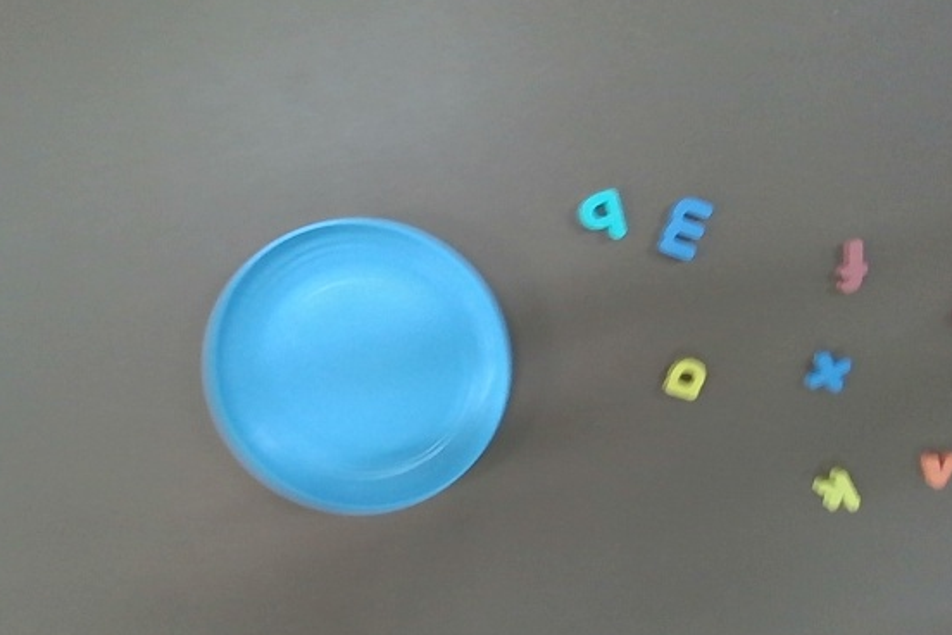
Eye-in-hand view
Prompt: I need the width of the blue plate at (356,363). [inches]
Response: 7.8 inches

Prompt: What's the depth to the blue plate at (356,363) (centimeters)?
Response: 44.9 centimeters

